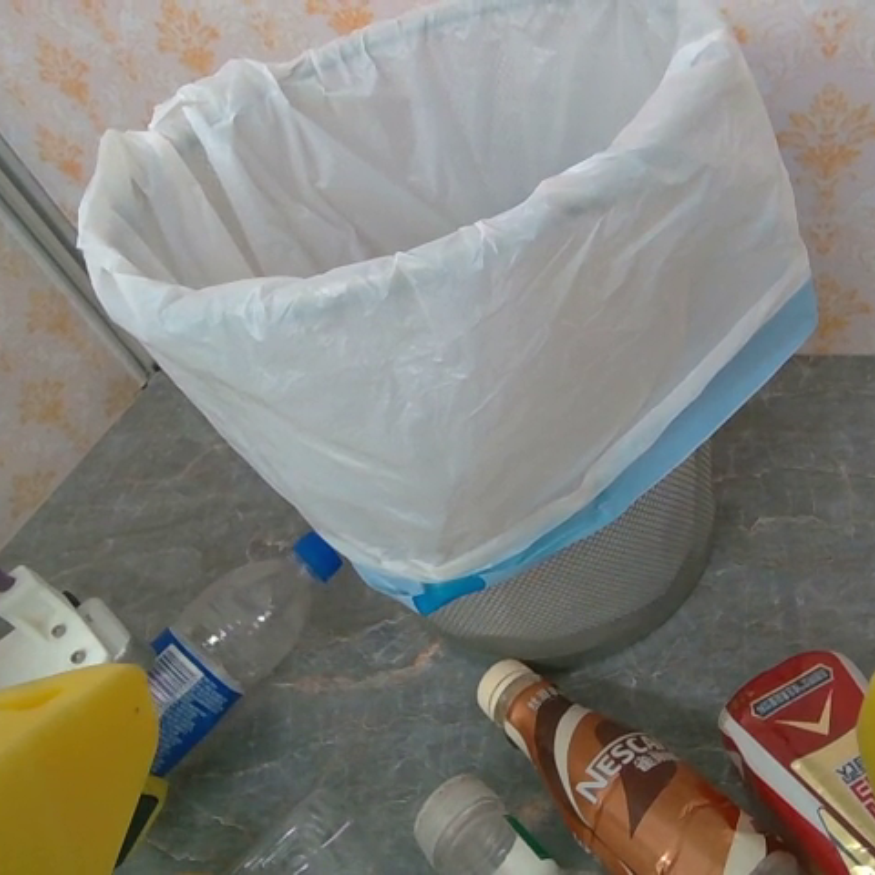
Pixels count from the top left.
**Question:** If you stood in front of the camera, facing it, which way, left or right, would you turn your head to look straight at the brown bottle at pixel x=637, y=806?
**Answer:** left

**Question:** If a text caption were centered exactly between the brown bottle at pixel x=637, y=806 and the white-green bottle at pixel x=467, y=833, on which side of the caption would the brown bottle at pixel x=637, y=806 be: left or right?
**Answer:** right

